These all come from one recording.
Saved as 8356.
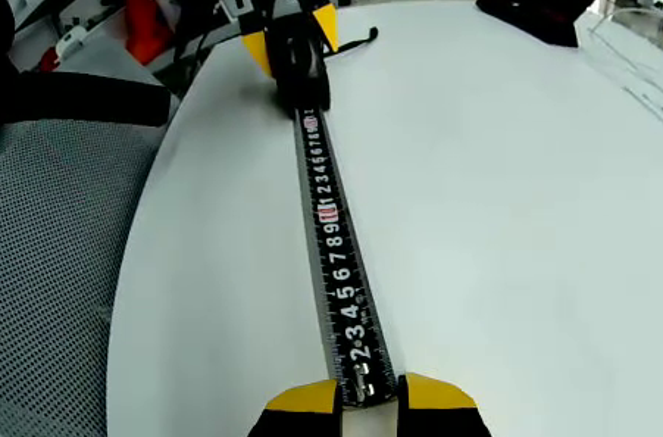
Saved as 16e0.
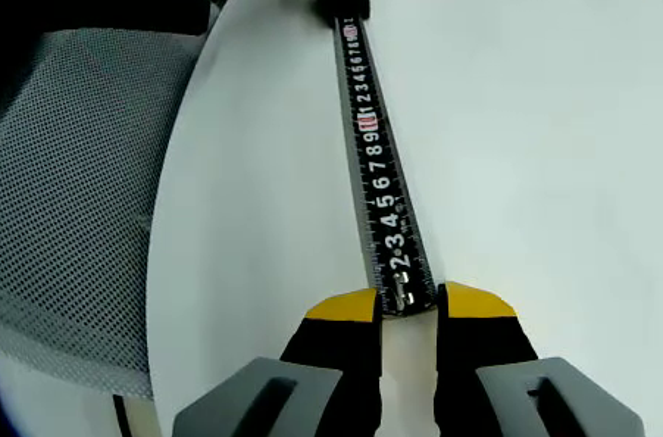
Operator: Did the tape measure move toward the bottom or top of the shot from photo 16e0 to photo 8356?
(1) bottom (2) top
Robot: 1
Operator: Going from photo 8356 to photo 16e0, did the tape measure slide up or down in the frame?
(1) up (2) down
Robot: 1
